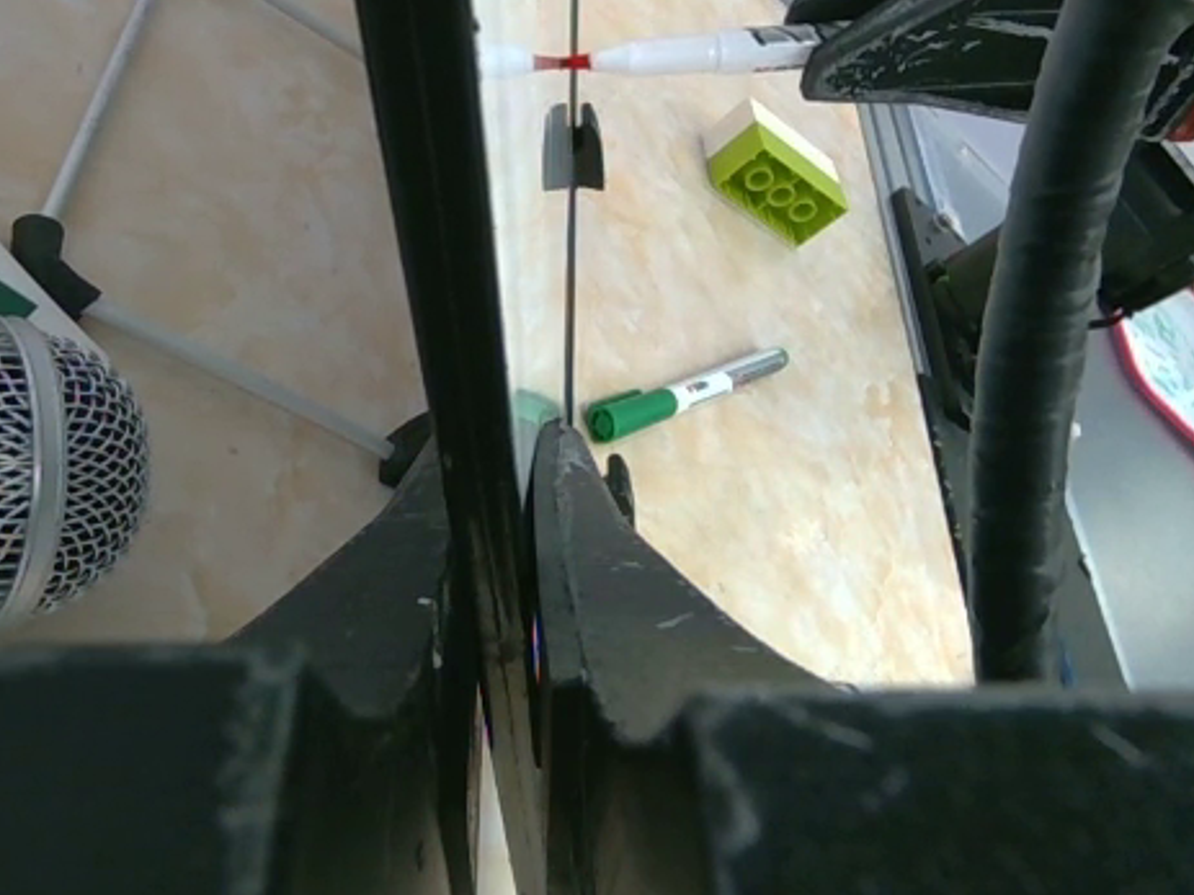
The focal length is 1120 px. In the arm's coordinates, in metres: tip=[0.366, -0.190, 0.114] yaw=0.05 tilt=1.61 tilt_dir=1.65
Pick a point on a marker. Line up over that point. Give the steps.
Marker: pixel (625, 413)
Spot straight below the gripper: (174, 716)
Gap right in the picture: about 0.129 m
Gap up in the picture: about 0.135 m
Picture right, in the arm's axes = (cos(yaw), sin(yaw)) = (cos(0.05), sin(0.05)) = (0.999, 0.050)
Picture up, in the arm's axes = (-sin(yaw), cos(yaw)) = (-0.050, 0.999)
Move = gap right * picture right + gap up * picture up = 0.129 * (0.999, 0.050) + 0.135 * (-0.050, 0.999) = (0.122, 0.141) m
New position = tip + move = (0.366, -0.190) + (0.122, 0.141) = (0.488, -0.049) m
Distance to move = sqrt(0.122^2 + 0.141^2) = 0.186 m
Lined up already (within 0.02 m)? 0.186 >= 0.02, so no
